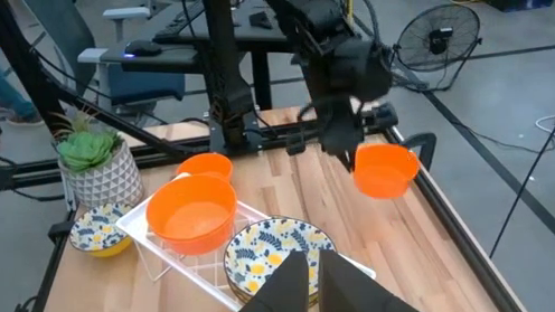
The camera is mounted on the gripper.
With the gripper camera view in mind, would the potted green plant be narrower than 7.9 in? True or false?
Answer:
true
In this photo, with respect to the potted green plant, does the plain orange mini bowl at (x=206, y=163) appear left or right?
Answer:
right
